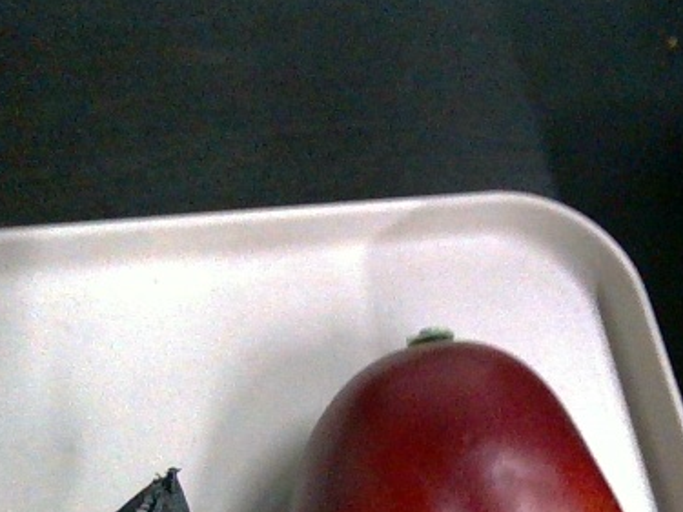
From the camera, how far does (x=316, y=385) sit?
172mm

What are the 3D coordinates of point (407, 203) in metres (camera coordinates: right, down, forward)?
(0.017, -0.013, 0.188)

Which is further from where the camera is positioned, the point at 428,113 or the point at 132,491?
the point at 428,113

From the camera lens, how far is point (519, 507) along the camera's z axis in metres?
0.106

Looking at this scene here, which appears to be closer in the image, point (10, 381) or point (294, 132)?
point (10, 381)

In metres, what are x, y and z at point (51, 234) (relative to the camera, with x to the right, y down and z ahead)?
(-0.068, -0.005, 0.183)

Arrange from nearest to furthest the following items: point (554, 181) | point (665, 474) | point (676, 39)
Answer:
point (665, 474)
point (554, 181)
point (676, 39)

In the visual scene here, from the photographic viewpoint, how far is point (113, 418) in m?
0.168

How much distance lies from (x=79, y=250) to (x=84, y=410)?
0.040m

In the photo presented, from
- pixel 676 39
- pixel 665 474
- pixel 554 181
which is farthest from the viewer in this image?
pixel 676 39

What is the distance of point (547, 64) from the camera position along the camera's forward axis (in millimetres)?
230

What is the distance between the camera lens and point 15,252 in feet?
0.601

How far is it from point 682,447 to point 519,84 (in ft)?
0.397

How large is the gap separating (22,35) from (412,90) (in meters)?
0.114

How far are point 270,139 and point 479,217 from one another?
0.210ft

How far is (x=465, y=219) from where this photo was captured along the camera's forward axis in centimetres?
18.9

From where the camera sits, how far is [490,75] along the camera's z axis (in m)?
0.227

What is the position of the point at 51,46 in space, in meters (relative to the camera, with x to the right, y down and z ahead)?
(-0.083, -0.060, 0.228)

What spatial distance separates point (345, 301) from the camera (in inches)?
7.18

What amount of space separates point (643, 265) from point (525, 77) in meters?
0.071

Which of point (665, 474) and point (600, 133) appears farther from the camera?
point (600, 133)

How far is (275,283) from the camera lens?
18.5 centimetres
